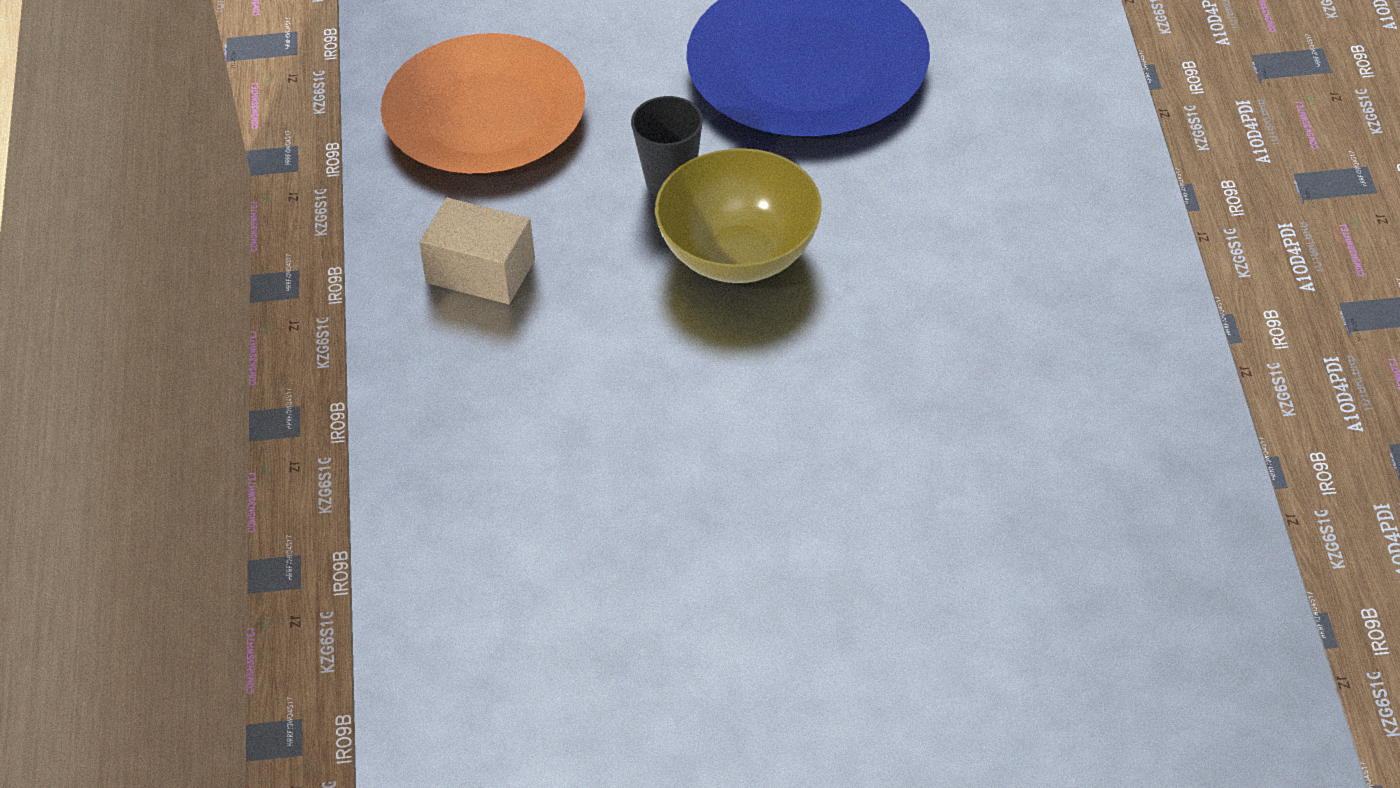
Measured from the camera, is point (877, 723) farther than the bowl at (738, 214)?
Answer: No
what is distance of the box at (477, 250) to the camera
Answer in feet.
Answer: About 8.7ft
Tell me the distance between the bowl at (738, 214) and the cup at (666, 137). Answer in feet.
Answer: About 0.4ft
